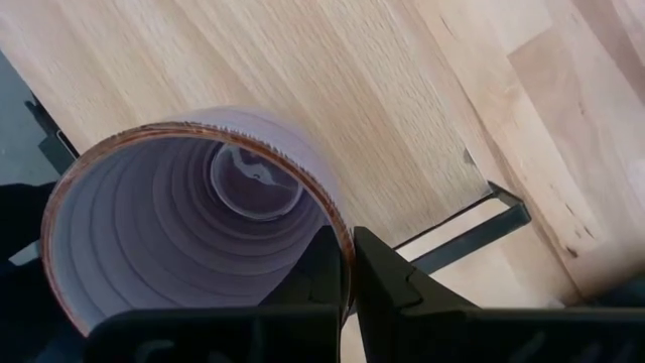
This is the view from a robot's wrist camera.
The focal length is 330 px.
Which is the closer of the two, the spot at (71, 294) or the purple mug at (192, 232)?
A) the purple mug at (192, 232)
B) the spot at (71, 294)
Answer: B
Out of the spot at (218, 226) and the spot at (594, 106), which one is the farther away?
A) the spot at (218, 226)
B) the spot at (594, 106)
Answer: B
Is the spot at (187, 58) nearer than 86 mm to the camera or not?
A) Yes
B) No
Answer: B
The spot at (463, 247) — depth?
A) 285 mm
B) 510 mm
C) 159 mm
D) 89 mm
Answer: C
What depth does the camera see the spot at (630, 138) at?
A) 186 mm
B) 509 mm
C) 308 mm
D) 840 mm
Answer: C
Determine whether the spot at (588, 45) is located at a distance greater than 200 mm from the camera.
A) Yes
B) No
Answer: A
